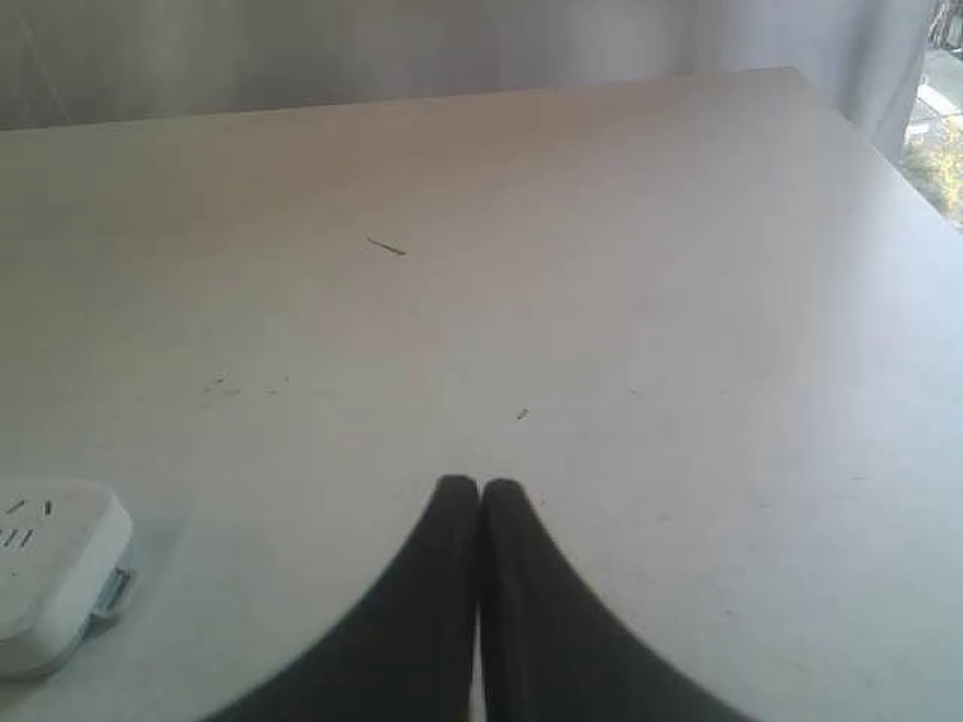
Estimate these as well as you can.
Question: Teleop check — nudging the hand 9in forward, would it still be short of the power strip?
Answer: Nope

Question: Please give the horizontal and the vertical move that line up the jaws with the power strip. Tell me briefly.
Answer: 5.5in to the left and 3.5in down, then it's aligned.

